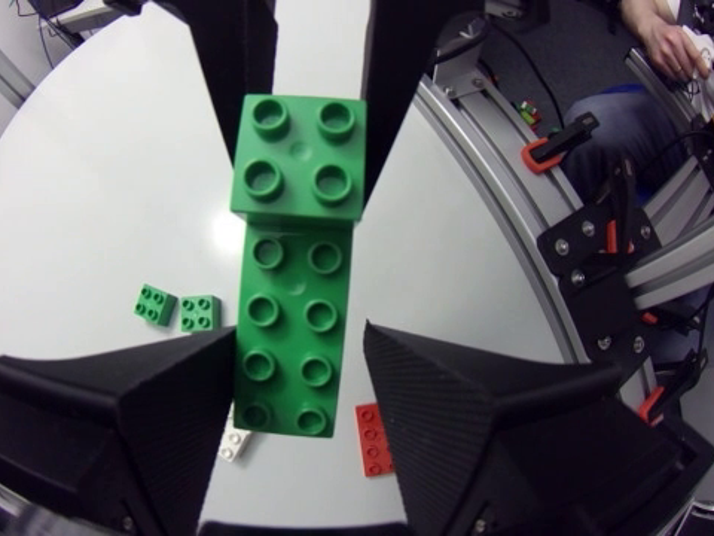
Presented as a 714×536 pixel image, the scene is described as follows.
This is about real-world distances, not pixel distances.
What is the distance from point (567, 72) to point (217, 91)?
188.4cm

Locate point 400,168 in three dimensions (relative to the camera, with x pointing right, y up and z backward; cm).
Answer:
(4.5, 9.6, -32.0)

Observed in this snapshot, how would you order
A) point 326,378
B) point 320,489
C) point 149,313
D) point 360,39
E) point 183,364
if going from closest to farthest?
point 183,364
point 326,378
point 320,489
point 149,313
point 360,39

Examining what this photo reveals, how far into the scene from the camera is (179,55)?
0.390 metres

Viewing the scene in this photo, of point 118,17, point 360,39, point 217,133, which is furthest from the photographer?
point 118,17

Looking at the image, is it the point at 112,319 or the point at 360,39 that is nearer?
the point at 112,319

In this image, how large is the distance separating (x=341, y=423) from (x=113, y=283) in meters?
0.272

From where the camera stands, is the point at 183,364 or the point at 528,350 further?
the point at 528,350

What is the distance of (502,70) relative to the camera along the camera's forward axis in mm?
1259

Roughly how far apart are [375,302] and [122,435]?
25.6 centimetres

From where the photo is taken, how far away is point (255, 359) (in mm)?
90

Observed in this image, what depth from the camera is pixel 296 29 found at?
0.391 m

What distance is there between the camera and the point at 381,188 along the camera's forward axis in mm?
315

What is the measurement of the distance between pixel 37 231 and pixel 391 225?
474 mm

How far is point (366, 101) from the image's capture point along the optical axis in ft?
0.279

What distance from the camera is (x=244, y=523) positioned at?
231 mm

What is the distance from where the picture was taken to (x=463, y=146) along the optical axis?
0.295 m

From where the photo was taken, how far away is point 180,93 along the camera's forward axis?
1.192 ft

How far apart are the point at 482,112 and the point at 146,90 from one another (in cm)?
45.0

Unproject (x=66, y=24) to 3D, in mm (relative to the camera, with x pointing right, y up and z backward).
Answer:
(-931, 808, -572)

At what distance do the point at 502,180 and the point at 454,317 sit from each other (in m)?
0.125

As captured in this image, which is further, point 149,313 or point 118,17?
point 118,17

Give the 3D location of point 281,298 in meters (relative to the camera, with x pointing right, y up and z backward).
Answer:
(-0.020, -0.009, -0.091)
